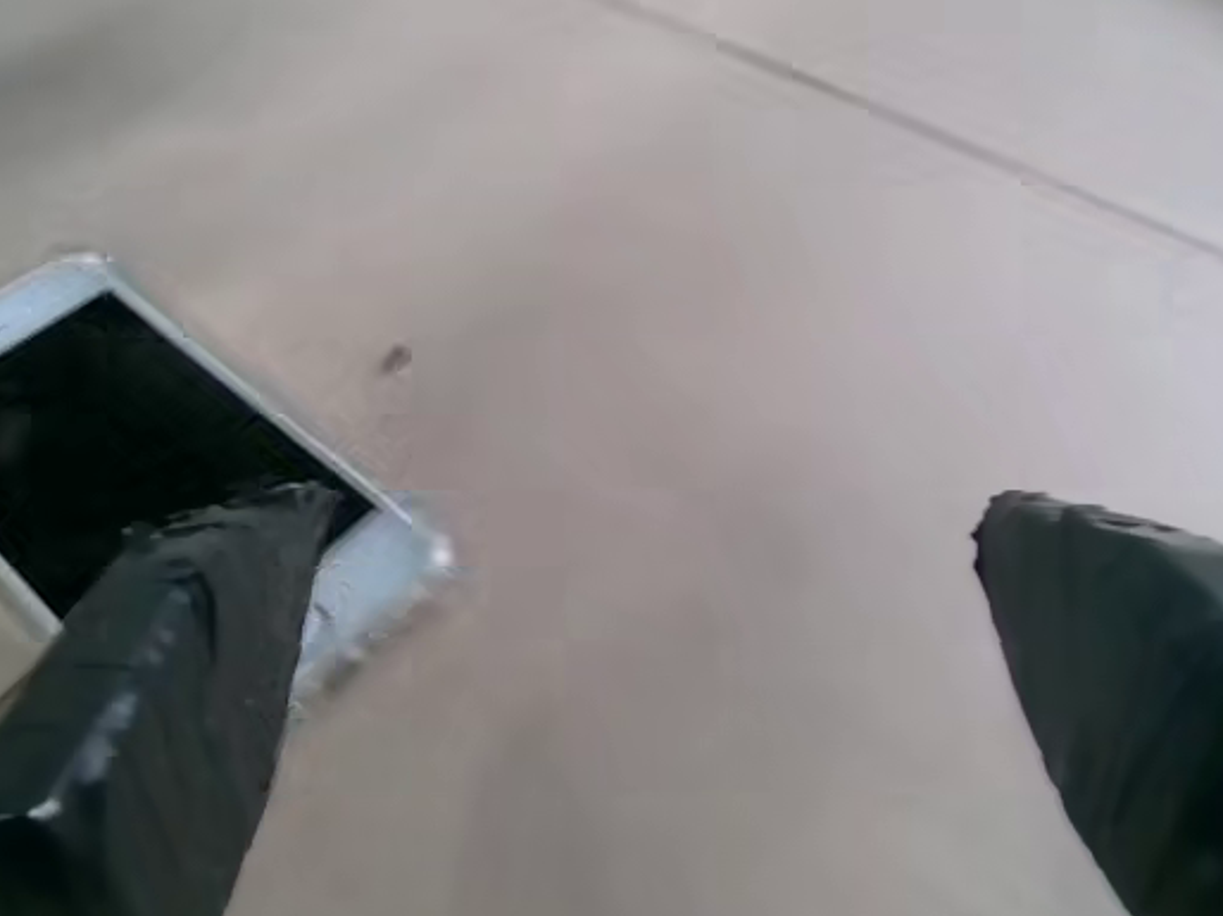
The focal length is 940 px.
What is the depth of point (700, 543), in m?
0.17
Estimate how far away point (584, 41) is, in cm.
27.4
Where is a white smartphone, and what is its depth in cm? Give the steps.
Location: (53, 417)
Opposite edges: (31, 626), (234, 374)
Size in the image = √((234 − 31)² + (626 − 374)²) = 324 px
Actual size ≈ 6.2 cm
Distance from the camera = focal length × actual size / size in the image = 940 × 6.2 / 324 = 18.0 cm
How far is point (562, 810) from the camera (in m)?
0.14
